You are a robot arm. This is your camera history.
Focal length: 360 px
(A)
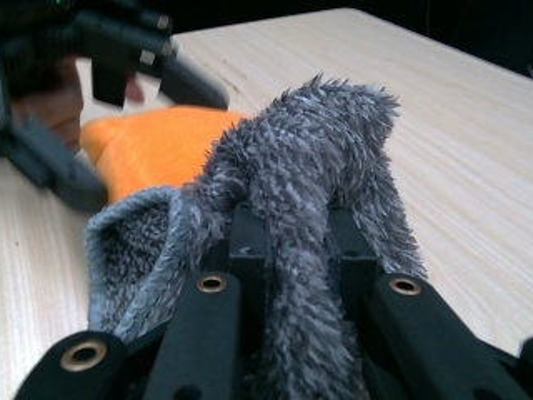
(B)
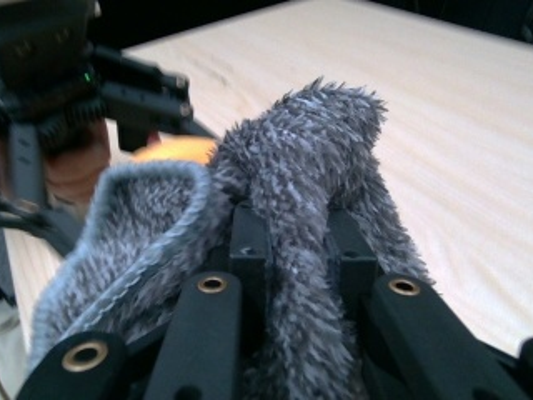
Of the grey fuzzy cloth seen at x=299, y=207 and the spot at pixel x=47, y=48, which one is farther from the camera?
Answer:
The spot at pixel x=47, y=48
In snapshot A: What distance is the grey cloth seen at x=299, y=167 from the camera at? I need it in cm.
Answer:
8.6 centimetres
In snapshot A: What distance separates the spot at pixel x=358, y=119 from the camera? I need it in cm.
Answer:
9.1 centimetres
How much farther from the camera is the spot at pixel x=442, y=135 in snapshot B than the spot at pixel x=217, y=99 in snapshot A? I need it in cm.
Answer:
16.0 centimetres
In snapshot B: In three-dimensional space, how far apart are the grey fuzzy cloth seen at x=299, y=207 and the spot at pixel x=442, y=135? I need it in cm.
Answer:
29.8 centimetres
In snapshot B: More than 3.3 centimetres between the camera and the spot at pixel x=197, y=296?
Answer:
Yes
